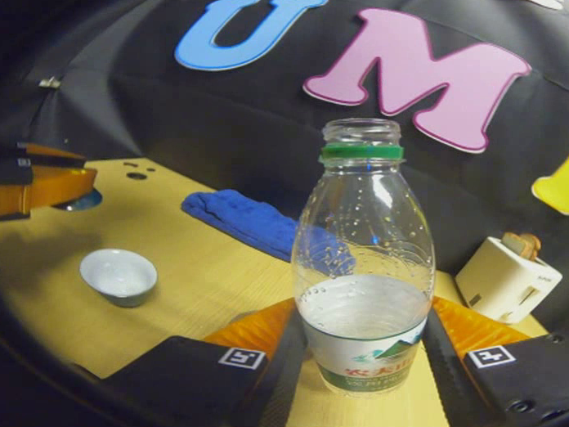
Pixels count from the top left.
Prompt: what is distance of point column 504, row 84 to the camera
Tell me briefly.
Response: Roughly 13.5 in.

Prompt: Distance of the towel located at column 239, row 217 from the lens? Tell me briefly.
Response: About 21.3 in from the camera.

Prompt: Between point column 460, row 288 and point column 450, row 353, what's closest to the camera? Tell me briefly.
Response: Point column 450, row 353 is nearer the lens.

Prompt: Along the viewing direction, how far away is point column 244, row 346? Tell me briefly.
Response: Approximately 4.0 in.

